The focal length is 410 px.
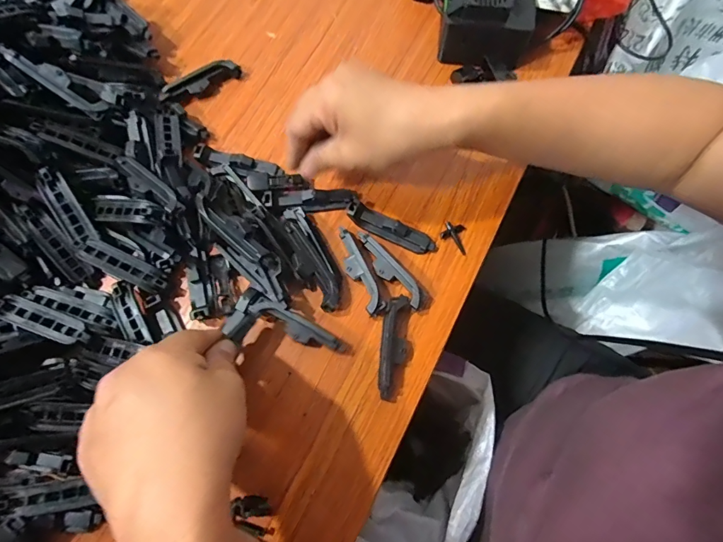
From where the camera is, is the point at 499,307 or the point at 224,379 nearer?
the point at 224,379

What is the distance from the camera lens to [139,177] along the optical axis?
1.007ft

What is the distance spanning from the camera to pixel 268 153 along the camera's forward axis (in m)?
0.360

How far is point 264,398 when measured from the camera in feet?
0.975

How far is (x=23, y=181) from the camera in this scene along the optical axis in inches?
11.87

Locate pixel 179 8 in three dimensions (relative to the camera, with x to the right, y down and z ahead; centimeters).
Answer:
(-18.5, -26.6, 41.4)

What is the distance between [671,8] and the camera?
1.539 feet

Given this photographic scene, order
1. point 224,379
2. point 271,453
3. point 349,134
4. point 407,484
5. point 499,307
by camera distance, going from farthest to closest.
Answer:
point 499,307
point 407,484
point 271,453
point 349,134
point 224,379

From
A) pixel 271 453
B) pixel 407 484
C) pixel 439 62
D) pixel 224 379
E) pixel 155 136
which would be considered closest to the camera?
pixel 224 379

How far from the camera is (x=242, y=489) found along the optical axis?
27.9 centimetres

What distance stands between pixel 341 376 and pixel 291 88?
10.46 inches

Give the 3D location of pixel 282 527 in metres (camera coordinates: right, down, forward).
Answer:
(-0.052, 0.170, 0.271)

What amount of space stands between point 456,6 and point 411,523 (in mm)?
475

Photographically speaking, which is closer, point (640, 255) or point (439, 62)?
point (439, 62)

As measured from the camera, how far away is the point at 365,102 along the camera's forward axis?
0.249 meters

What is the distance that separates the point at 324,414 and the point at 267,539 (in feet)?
0.279

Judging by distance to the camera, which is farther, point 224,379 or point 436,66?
point 436,66

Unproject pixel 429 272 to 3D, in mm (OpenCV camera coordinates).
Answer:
(55, 1, 326)

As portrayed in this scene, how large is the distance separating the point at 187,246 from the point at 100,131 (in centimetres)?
11.5

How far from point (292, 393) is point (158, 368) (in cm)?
12.0

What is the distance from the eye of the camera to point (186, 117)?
14.04 inches

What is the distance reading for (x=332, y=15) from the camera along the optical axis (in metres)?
0.405

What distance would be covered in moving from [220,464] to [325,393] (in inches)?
4.79
